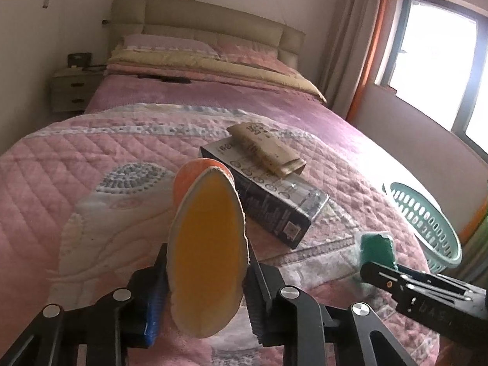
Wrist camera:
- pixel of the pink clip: Not visible
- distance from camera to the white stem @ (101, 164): Not in view
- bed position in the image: (51, 185)
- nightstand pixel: (71, 88)
